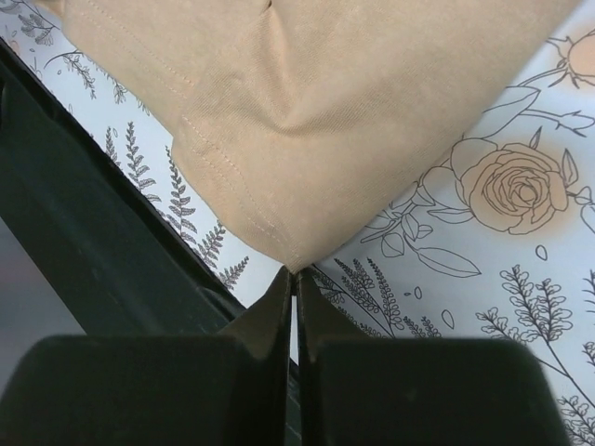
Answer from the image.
Operator: the depth at the surface at 519,66?
Options: 99 mm | 54 mm
Robot: 99 mm
Operator: Give the depth of the surface at 148,252 relative to the camera.
Options: 112 mm | 60 mm | 392 mm | 209 mm
Robot: 209 mm
Operator: How far does the camera sit from the surface at 444,309?
Options: 62 mm | 126 mm
Robot: 126 mm
Operator: How far away does the surface at 67,221 sit from the point where this was shot?
Options: 440 mm | 247 mm
Robot: 247 mm
Operator: Compute the depth of the surface at 512,107 in camera coordinates.
Options: 211 mm | 103 mm
Robot: 103 mm
Operator: How much distance separates the camera from the surface at 520,109?
Options: 102 mm | 51 mm | 203 mm | 26 mm
Robot: 102 mm
